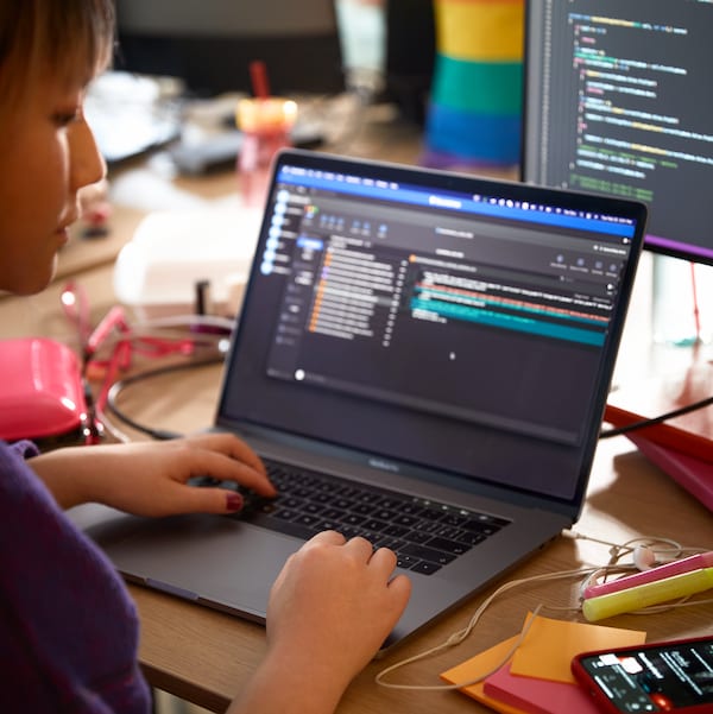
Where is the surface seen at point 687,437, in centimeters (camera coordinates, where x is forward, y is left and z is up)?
(101, -30, -7)

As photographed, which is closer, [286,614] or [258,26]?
[286,614]

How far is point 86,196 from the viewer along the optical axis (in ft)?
5.62

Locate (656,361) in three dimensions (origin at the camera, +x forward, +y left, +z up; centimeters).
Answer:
(119, -32, -1)

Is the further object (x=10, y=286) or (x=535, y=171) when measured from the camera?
(x=535, y=171)

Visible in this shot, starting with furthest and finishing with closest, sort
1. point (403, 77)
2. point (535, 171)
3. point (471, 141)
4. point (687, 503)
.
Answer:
1. point (403, 77)
2. point (471, 141)
3. point (535, 171)
4. point (687, 503)

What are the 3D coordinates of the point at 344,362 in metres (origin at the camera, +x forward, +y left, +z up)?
(1.07, 0.01, -0.01)

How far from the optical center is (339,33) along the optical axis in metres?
2.01

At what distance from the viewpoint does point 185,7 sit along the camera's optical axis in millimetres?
2064

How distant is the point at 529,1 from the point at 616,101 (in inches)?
5.7

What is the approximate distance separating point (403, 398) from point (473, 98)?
3.22 ft

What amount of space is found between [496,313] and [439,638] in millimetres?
318

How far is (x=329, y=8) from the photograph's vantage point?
199 cm

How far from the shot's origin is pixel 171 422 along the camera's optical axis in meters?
1.18

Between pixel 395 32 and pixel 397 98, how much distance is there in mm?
139

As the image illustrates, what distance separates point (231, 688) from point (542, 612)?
24 cm

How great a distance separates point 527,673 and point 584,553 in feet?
0.64

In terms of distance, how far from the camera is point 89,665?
2.25ft

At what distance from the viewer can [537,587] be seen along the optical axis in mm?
874

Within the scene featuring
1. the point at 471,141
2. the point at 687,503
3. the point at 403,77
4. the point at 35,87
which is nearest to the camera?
the point at 35,87

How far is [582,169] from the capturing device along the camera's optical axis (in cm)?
116

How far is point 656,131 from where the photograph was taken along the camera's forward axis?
1.07 m

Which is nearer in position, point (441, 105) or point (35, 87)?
point (35, 87)
